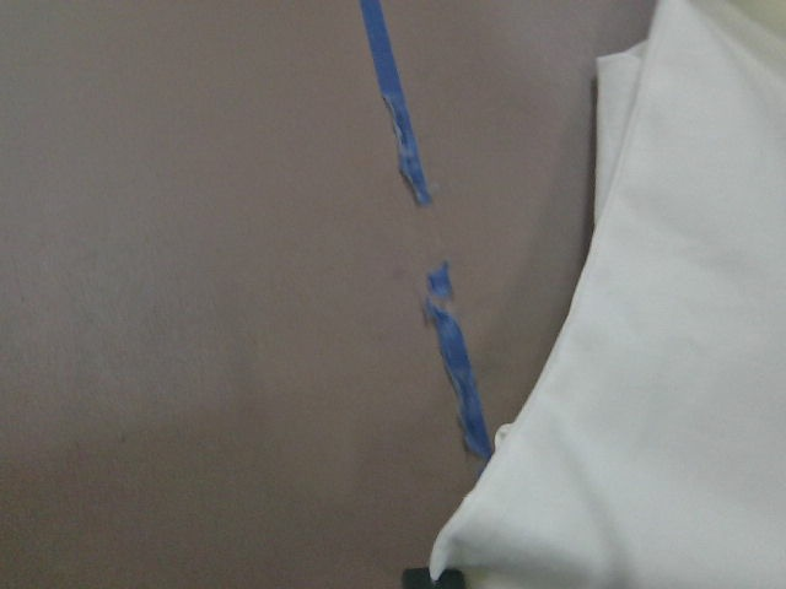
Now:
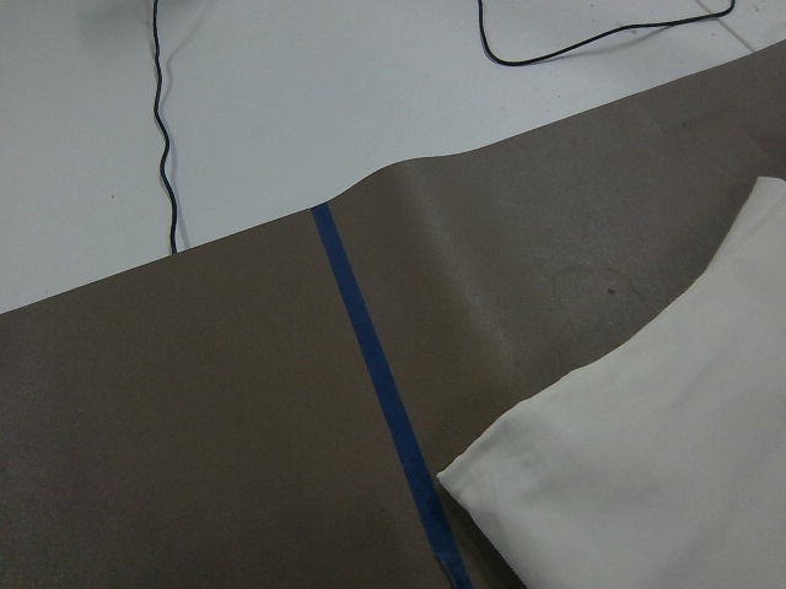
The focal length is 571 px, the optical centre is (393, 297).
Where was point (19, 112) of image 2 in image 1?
out of view
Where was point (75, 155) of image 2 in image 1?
out of view
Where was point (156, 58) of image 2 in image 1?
out of view
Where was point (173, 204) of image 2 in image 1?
out of view
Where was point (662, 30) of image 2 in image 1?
out of view
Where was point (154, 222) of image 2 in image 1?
out of view
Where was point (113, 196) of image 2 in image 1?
out of view
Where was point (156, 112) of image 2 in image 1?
out of view
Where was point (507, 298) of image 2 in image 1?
out of view
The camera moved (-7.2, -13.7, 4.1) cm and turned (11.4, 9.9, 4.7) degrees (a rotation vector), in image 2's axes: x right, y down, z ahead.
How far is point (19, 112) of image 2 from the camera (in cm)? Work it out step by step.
In image 1: out of view, so can't triangulate
Depth by eye ≈ 57.9 cm
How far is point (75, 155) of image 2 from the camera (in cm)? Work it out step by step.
In image 1: out of view, so can't triangulate
Depth by eye ≈ 53.6 cm
